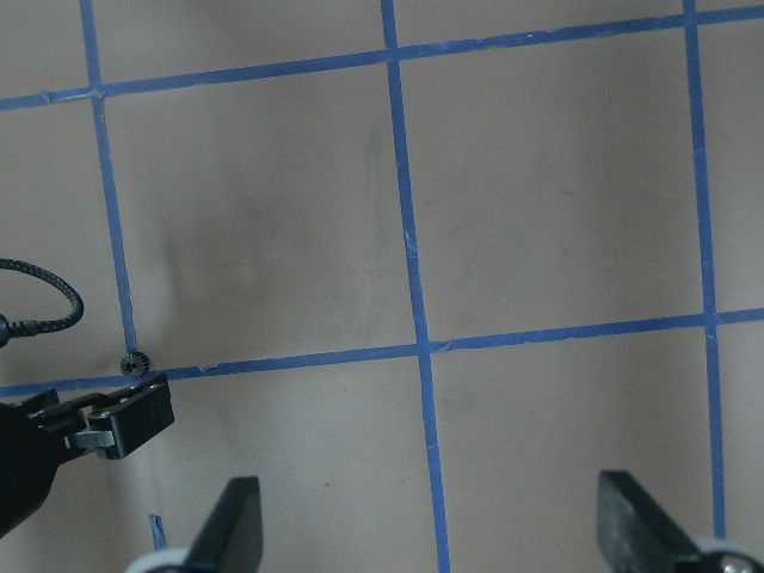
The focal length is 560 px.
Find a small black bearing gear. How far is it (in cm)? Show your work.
Location: (136, 363)
Edge pixels: (119, 364), (149, 364)
Span in the image = 149 - 119 = 30 px
Real span ≈ 2.5 cm
Depth = focal length · real span / span in the image = 560 · 2.5 / 30 = 46.7 cm
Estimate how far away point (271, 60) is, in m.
0.45
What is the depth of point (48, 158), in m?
0.46
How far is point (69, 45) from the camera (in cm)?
45.2
